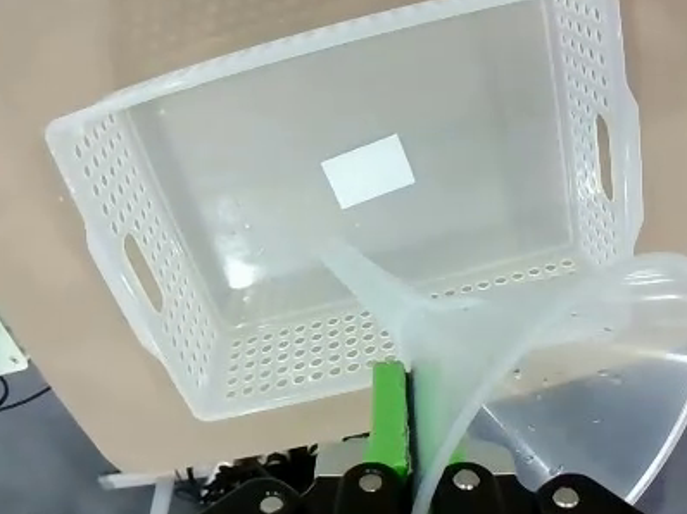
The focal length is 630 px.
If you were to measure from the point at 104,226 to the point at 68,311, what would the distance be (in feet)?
0.51

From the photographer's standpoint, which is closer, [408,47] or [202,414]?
[408,47]

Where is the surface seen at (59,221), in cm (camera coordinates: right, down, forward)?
(-19.7, -2.3, 40.2)

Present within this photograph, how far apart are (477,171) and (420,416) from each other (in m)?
0.29

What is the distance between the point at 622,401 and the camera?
0.501ft

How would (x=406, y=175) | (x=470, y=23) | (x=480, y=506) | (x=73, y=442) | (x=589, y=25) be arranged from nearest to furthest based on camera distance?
(x=480, y=506)
(x=589, y=25)
(x=470, y=23)
(x=406, y=175)
(x=73, y=442)

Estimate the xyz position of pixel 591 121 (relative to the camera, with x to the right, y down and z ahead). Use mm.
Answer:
(148, -81, 348)

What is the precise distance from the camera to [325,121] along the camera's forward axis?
1.210 feet

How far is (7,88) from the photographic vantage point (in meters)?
0.35

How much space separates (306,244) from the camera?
0.41 meters

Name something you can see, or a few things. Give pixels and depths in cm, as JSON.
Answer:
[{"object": "funnel", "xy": [598, 369], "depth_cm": 15.5}, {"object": "basket", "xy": [166, 280], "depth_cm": 38.3}]

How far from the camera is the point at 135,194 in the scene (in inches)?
14.23

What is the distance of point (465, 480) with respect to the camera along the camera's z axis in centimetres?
10.2

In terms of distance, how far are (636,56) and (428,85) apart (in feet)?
0.44

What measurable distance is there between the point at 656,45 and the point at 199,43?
0.28 m

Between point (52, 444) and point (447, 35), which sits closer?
point (447, 35)

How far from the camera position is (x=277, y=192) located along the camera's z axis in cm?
39.4

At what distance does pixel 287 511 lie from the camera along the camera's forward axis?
98 millimetres
